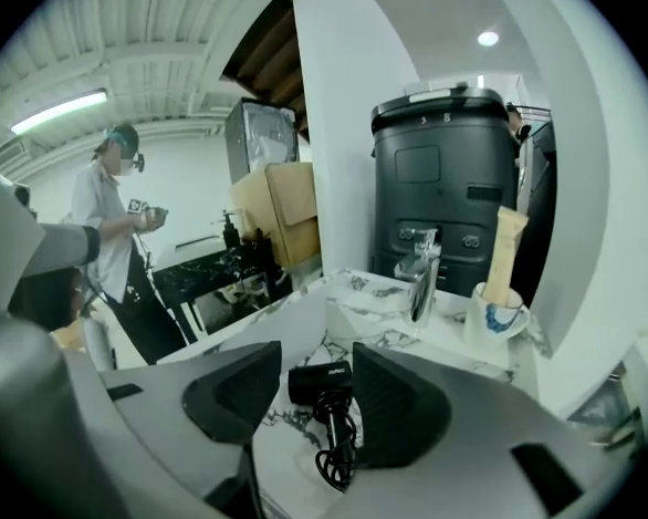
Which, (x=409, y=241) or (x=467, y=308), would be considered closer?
(x=467, y=308)

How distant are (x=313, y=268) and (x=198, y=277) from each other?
2.488 feet

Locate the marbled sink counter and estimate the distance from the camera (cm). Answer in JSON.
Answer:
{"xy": [375, 297], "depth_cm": 38.6}

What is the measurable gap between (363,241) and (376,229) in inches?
8.70

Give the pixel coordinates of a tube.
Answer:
(503, 258)

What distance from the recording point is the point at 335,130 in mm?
642

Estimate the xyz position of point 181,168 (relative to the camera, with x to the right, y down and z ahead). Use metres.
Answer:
(-2.219, -1.437, 1.921)

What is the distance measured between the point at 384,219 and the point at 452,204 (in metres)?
0.271

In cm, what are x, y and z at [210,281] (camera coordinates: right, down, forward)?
(-45.3, 8.9, 58.4)

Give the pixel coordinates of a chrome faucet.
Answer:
[419, 279]

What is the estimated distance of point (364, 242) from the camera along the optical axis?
0.964m

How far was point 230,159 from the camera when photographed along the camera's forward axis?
1387 millimetres

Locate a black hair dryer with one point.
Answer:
(323, 383)

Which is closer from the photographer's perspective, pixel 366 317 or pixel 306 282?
pixel 366 317

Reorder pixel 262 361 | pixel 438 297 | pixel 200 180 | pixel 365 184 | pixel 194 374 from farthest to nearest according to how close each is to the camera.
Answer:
pixel 200 180 → pixel 365 184 → pixel 438 297 → pixel 262 361 → pixel 194 374

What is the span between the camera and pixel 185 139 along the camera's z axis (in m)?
1.819

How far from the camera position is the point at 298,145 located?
149.2 centimetres

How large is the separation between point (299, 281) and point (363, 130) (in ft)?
3.458

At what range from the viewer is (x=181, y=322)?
0.534 meters

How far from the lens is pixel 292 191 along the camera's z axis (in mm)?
677

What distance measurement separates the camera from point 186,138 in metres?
1.825

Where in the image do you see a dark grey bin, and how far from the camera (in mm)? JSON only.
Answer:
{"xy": [447, 184], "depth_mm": 449}
